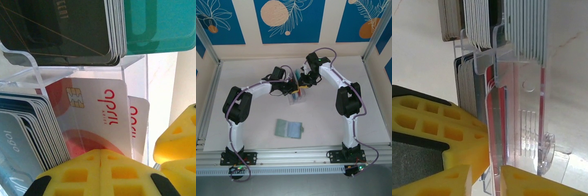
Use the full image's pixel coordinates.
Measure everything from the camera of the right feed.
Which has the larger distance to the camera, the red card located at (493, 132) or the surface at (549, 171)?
surface at (549, 171)
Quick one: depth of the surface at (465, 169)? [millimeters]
83
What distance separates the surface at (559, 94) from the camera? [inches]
6.9
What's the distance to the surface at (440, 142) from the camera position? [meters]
0.093
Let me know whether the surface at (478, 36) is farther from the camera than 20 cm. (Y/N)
N.
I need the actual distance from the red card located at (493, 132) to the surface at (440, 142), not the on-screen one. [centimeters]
2.8
